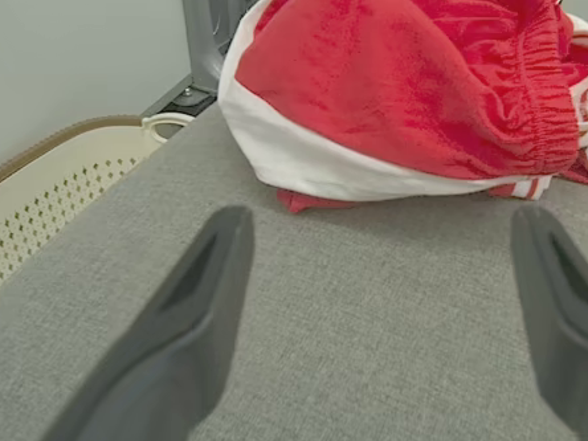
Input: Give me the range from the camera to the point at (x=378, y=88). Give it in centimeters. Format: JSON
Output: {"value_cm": 26.2}
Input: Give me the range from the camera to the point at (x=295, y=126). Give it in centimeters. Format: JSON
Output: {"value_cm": 28.5}
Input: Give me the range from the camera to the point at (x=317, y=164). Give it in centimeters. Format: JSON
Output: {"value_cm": 28.4}
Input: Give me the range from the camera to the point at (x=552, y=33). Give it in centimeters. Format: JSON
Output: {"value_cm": 25.7}
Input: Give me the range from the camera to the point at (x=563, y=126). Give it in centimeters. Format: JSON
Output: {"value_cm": 23.3}
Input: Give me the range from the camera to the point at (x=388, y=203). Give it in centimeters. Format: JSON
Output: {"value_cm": 30.6}
